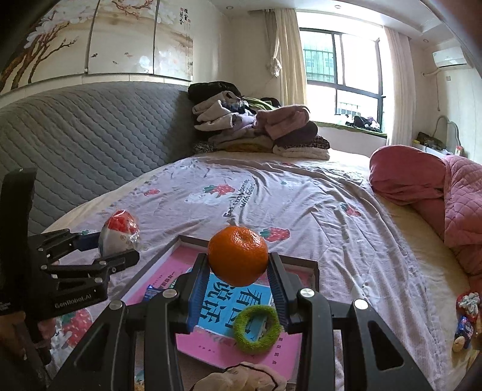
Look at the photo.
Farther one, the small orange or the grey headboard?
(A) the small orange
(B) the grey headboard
(B) the grey headboard
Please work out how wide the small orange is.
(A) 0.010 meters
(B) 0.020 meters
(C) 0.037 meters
(C) 0.037 meters
